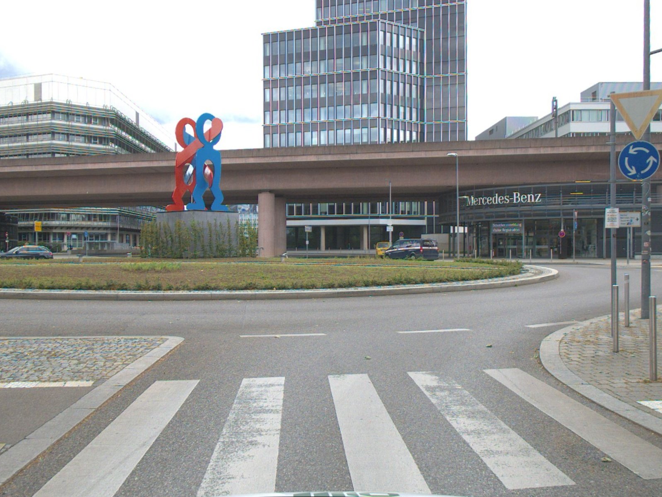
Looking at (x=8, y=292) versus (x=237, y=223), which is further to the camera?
(x=237, y=223)

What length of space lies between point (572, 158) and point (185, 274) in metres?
57.8

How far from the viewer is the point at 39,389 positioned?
22.2ft

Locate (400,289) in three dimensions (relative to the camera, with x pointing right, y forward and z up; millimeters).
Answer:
(2082, 20248, -1180)

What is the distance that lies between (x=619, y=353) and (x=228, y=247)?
27.9m

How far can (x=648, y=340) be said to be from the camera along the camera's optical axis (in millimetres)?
10168

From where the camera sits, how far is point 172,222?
35.3m

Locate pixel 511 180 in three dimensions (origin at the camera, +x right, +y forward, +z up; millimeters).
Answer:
(19706, 73473, 7059)

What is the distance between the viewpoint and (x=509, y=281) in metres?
23.6

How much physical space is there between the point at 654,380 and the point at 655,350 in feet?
6.81

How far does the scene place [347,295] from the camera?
19459 mm

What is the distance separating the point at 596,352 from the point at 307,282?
12.2 m

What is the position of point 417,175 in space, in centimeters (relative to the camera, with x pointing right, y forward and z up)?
(973, 7562, 785)

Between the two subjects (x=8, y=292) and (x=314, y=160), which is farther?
(x=314, y=160)

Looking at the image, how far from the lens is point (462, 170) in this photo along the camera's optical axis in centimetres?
7454

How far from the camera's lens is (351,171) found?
77.2 metres

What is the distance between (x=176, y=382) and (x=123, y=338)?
3830 millimetres

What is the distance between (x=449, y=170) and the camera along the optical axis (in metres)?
74.8

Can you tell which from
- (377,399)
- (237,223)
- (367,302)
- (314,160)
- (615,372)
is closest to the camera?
(377,399)

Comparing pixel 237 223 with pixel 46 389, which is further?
pixel 237 223

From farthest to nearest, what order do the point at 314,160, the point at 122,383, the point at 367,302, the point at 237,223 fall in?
the point at 314,160 > the point at 237,223 > the point at 367,302 > the point at 122,383

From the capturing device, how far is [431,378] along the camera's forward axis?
7777mm

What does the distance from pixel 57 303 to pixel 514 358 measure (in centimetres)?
1223
